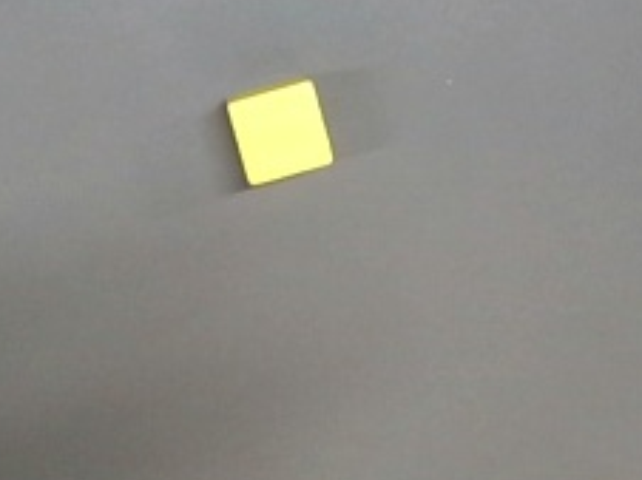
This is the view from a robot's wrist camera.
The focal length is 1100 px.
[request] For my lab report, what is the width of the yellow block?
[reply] 5.0cm
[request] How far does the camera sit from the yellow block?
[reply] 62.9cm
